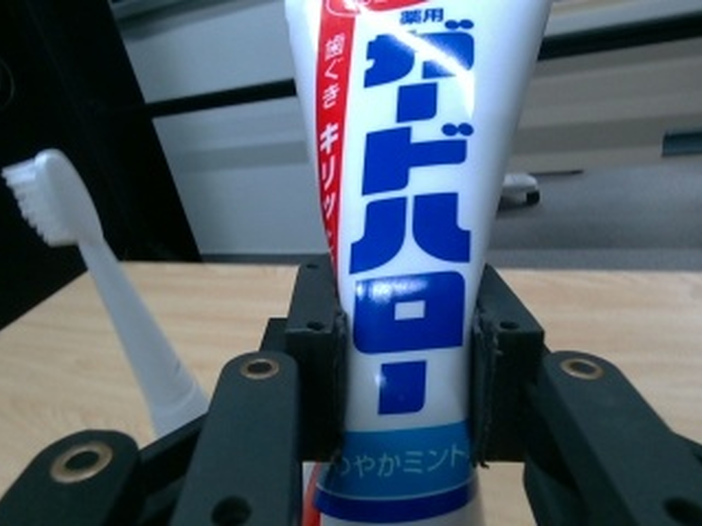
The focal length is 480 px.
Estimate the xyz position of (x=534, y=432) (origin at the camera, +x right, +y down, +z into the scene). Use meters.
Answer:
(0.029, 0.027, 0.074)

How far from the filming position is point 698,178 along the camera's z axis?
1.661 metres

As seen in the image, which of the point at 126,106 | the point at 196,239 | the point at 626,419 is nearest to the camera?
the point at 626,419

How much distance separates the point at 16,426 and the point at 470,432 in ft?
1.458

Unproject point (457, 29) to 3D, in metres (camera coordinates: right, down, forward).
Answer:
(0.019, -0.041, 0.084)

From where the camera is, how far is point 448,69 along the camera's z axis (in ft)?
0.275

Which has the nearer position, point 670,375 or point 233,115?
point 670,375

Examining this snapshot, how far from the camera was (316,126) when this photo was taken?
0.091 meters

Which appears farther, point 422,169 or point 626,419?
point 422,169

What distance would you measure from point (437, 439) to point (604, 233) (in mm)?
1614

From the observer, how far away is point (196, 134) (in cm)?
162.9

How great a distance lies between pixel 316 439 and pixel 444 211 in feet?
0.147

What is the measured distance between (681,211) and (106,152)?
1.798 meters

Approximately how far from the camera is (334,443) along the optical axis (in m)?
0.081

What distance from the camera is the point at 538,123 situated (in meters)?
1.216

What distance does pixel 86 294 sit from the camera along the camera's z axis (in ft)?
1.907

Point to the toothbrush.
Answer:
[130, 321]

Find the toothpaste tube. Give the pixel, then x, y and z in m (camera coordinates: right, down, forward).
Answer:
(413,220), at (0.011, -0.008, 0.084)

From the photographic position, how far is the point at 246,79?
58.09 inches
